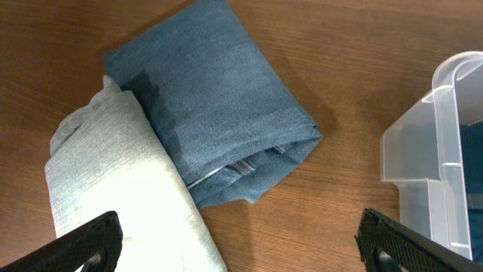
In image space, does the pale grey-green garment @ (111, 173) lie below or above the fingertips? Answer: Above.
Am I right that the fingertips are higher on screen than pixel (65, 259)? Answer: Yes.
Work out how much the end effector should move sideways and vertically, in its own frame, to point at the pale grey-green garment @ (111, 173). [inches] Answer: Left 5.2 inches; down 2.8 inches.
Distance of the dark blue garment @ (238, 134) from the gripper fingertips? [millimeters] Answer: Approximately 168 millimeters.
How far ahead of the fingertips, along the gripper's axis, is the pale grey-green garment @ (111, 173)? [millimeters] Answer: Approximately 136 millimeters.
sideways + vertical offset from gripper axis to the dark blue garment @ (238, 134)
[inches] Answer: Left 0.1 inches; down 1.6 inches.
